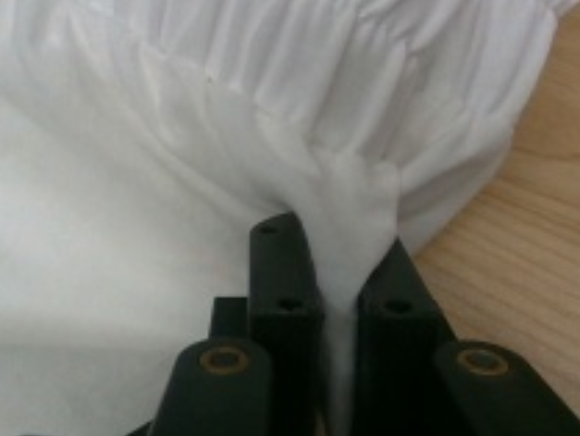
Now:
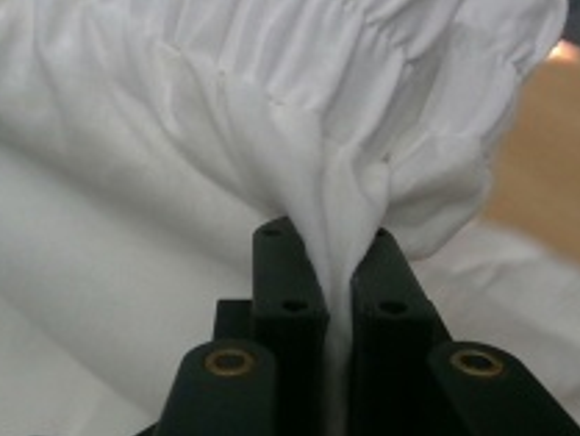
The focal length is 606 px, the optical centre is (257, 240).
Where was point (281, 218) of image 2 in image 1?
moved
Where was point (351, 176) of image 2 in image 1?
moved
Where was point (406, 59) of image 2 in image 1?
moved
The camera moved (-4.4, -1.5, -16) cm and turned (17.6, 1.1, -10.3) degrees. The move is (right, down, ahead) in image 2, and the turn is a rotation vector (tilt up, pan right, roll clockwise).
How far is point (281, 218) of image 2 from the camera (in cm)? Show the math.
In image 1: it moved, so can't triangulate
Depth by eye ≈ 10.5 cm
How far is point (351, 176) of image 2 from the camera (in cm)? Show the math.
In image 1: it moved, so can't triangulate
Depth by eye ≈ 9.8 cm
